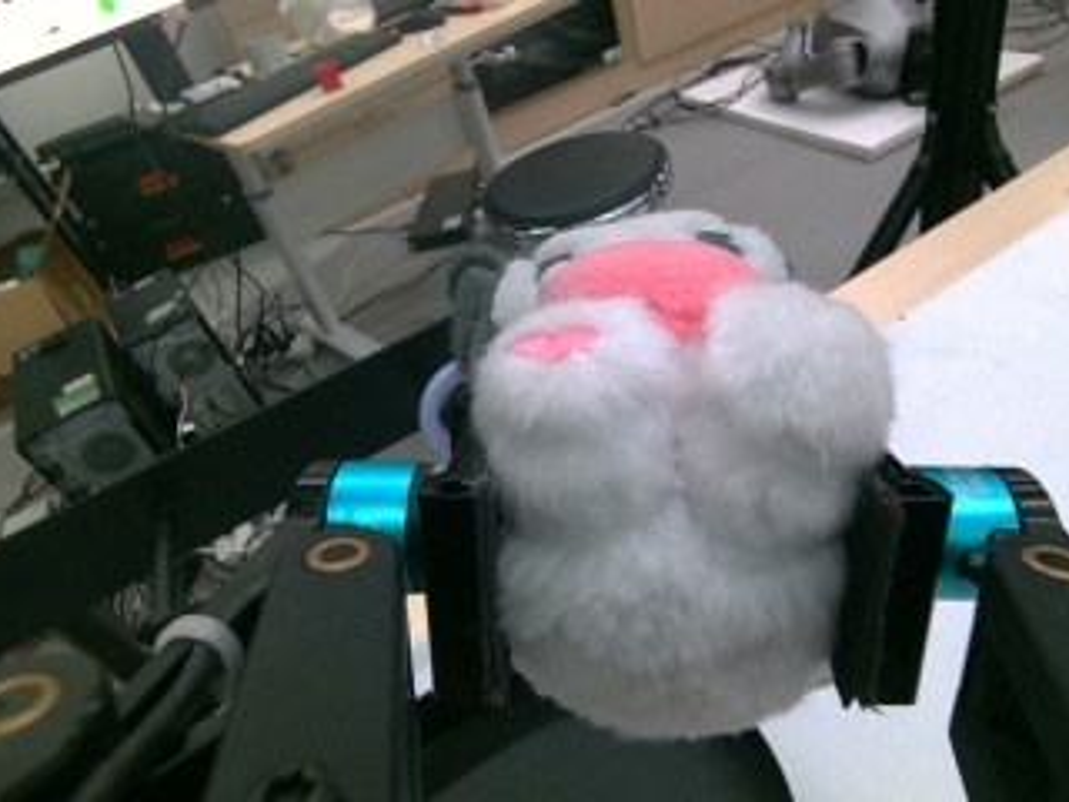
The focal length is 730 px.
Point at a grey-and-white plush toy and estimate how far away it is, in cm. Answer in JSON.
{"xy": [676, 486], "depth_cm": 7.4}
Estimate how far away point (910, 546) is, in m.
0.074
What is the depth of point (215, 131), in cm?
116.4
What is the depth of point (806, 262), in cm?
166.2
